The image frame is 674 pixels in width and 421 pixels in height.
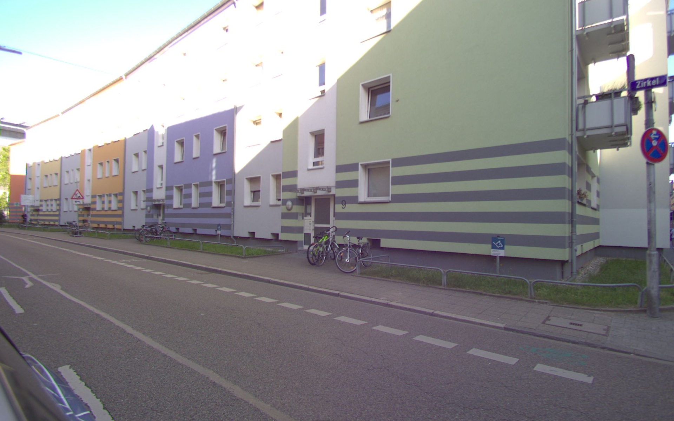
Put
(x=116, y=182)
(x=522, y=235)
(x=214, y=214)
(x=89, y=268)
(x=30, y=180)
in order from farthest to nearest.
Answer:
(x=30, y=180)
(x=116, y=182)
(x=214, y=214)
(x=89, y=268)
(x=522, y=235)

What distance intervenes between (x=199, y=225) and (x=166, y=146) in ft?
22.0

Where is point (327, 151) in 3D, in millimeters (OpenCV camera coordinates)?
(-201, -2506, 15622)

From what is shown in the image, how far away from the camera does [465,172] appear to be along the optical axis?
379 inches

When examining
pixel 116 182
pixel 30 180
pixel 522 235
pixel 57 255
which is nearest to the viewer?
pixel 522 235

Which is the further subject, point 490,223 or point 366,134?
point 366,134

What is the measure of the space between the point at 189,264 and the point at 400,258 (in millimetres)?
7069

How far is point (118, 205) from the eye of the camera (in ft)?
91.5

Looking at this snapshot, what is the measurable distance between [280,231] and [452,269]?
7.41 metres

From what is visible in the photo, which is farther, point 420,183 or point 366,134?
point 366,134

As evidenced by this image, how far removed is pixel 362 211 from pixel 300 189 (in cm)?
328

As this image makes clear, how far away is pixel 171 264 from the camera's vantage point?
12389 millimetres

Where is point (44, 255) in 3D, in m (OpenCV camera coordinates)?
(-11.41, 1.80, 13.90)

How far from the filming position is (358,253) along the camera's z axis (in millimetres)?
10107

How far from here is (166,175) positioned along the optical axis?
22276 mm

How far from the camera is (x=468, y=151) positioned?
31.4 feet

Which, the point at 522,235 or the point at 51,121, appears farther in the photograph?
the point at 51,121

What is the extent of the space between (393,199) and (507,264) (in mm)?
3713

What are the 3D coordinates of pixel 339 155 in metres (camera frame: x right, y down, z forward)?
(0.28, -1.89, 12.69)

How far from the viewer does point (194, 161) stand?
19.9m

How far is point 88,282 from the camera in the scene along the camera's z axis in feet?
26.9

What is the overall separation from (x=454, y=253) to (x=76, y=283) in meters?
9.51

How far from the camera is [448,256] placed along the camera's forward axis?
1007cm
